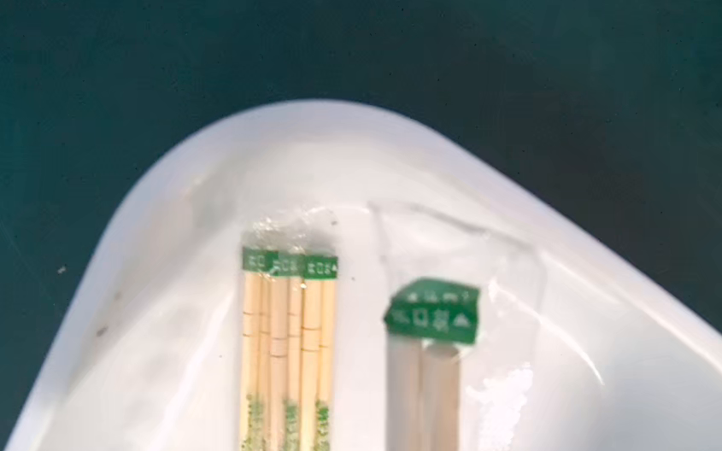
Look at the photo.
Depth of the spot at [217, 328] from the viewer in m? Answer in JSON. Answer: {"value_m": 0.181}
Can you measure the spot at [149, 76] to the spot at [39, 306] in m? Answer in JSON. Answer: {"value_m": 0.073}
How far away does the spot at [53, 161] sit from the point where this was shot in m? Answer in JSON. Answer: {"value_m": 0.179}
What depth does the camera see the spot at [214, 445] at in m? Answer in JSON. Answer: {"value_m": 0.183}
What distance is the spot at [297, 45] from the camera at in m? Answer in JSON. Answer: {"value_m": 0.174}
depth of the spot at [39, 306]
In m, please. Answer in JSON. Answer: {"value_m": 0.183}
